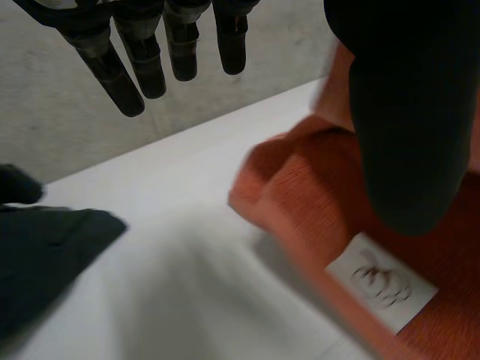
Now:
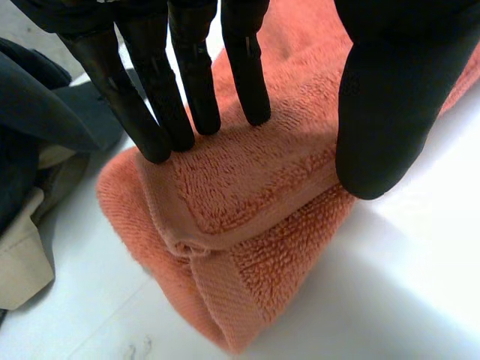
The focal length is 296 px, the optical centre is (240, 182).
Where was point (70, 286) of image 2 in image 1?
out of view
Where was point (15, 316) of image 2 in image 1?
out of view
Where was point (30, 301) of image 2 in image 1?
out of view
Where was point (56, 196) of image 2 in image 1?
out of view
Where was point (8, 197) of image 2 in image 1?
out of view
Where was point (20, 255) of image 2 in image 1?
out of view
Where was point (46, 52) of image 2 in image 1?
[40, 148]
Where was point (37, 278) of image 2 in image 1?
out of view
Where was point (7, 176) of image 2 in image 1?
out of view
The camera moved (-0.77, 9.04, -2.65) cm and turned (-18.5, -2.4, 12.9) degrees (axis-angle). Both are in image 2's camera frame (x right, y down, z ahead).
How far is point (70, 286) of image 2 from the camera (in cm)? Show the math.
Match in image 1: out of view, so can't triangulate
Estimated depth: about 19.5 cm
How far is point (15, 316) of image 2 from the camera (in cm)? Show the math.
Match in image 1: out of view, so can't triangulate
Estimated depth: about 19.3 cm
